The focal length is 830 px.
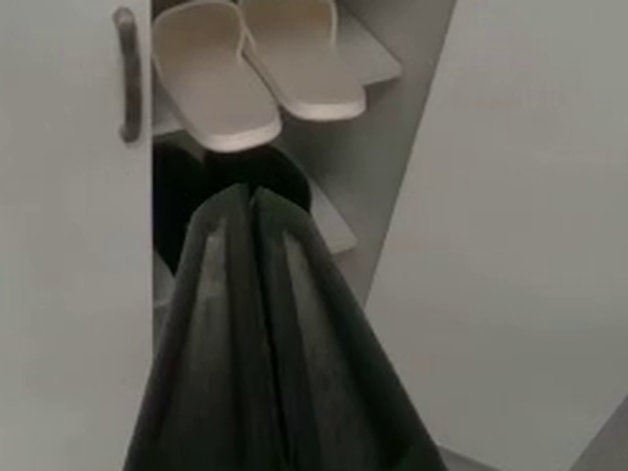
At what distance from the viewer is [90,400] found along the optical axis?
0.669 m

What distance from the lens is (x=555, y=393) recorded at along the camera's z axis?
807 mm

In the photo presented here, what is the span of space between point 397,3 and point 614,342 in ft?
1.106

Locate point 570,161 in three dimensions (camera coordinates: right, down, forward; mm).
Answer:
(179, -53, 631)

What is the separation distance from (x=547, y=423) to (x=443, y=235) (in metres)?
0.255

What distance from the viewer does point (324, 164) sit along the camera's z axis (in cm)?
83.0

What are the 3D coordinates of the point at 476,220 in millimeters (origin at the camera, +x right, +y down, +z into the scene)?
(125, -12, 686)

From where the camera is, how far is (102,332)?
613mm

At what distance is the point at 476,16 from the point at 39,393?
0.417 metres

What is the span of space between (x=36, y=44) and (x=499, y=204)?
38.7 centimetres

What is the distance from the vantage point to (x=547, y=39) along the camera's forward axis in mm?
571

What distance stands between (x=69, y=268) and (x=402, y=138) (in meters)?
0.292

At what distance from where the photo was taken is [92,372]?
64.4 centimetres

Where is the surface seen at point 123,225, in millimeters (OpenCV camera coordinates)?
(-127, -7, 542)

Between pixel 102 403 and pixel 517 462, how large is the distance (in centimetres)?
45.0

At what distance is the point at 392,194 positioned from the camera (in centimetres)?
72.6

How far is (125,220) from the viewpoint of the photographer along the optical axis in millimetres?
539

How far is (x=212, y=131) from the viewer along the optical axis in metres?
0.567
